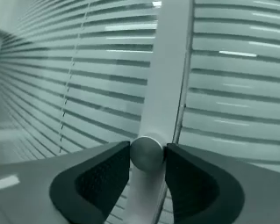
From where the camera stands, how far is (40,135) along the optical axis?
0.25 m

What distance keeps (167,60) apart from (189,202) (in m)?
0.12

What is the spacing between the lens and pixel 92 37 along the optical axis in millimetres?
186

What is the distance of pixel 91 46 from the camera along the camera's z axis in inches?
7.36

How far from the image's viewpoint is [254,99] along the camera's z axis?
9.6 cm

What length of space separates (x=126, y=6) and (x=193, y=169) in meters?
0.21

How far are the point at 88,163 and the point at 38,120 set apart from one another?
0.836 feet

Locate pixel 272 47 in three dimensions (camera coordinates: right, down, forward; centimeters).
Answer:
(12.9, -5.6, 8.2)

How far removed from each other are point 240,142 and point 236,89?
0.05 meters

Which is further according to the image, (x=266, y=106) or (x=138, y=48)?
(x=138, y=48)

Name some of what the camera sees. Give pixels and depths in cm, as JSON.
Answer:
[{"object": "round metal knob", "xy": [143, 155], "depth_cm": 12.2}]

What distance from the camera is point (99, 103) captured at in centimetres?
18.1

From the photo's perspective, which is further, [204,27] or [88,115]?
[88,115]

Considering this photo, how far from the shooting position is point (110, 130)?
0.17 meters

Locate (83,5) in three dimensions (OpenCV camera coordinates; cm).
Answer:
(-11.7, -20.1, 19.8)

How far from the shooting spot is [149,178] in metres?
0.14

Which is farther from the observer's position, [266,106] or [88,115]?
[88,115]

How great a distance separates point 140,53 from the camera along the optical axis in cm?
15.1
